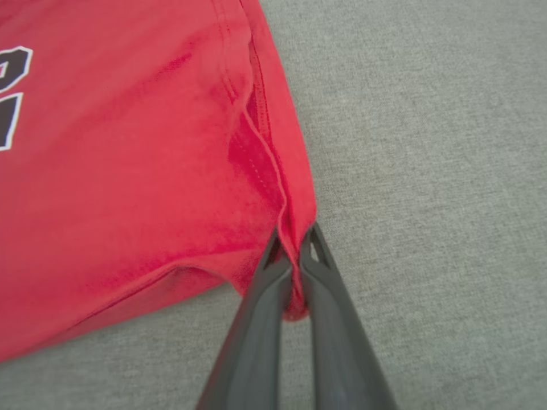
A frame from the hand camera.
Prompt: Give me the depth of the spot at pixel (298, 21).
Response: 18.4 cm

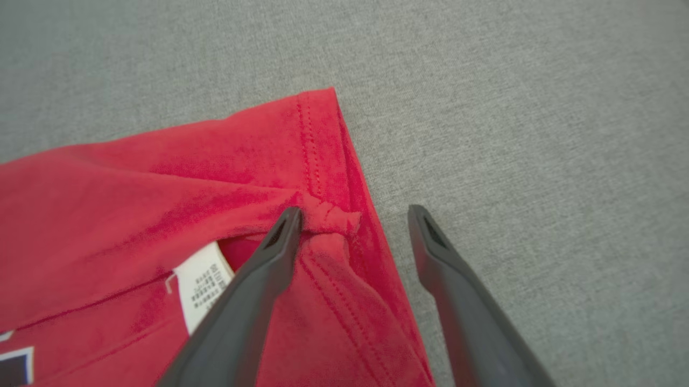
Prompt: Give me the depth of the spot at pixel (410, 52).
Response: 14.3 cm

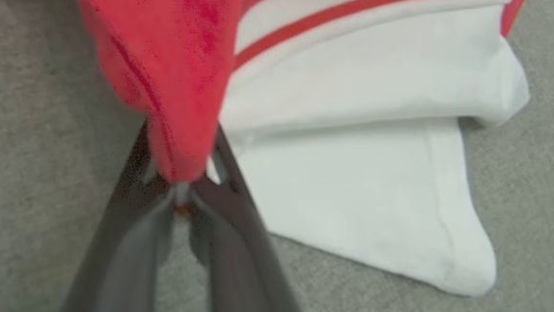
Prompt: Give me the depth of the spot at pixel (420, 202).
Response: 16.2 cm

